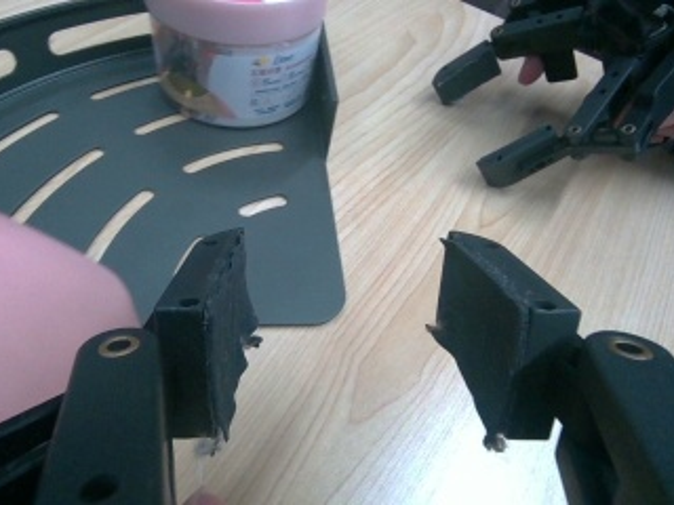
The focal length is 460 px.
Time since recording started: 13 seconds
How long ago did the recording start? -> 13 seconds ago
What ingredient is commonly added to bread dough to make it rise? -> Yeast
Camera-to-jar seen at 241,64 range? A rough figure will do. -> Approx. 22 cm.
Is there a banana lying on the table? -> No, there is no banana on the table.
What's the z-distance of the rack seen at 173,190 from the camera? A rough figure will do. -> Approx. 22 cm.
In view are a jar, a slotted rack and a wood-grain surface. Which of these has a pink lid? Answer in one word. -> Jar
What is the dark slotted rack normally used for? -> Holding or storing small items
